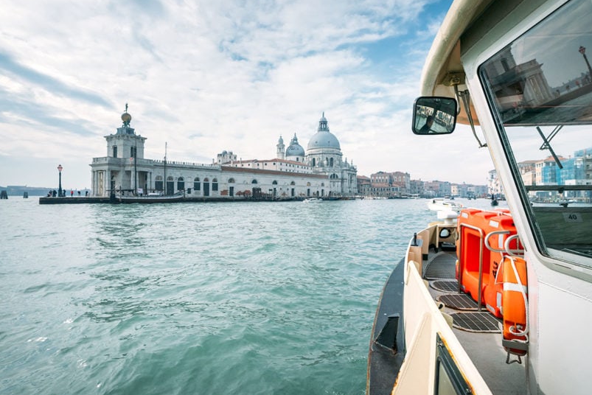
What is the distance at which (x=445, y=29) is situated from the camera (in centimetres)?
147

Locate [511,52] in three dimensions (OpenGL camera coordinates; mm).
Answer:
(910, 613, -1339)

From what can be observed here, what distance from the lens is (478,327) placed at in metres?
2.40

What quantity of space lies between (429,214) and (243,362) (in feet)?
112

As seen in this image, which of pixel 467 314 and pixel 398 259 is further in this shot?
pixel 398 259

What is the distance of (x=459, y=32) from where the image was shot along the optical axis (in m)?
1.45

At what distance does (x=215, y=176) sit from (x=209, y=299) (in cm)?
5804

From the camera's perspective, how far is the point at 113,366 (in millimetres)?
3908

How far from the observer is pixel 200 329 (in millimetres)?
4882

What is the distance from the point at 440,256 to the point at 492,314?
2.30 m

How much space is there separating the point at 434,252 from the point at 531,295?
395cm

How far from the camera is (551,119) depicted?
1.45m

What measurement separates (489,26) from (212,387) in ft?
13.1

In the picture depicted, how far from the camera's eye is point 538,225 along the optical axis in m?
1.37

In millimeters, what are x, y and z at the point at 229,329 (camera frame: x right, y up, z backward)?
(-1008, -2001, -4897)

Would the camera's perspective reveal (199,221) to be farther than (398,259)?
Yes

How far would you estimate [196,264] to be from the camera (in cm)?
924

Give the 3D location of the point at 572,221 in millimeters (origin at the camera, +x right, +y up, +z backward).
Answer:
(1194, -103, -1385)

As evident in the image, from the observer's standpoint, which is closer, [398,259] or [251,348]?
[251,348]

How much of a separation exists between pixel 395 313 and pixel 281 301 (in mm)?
2987

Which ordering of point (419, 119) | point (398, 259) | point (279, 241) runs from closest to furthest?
point (419, 119)
point (398, 259)
point (279, 241)

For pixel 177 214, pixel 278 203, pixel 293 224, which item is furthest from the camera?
pixel 278 203

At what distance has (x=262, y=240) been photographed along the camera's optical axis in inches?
547
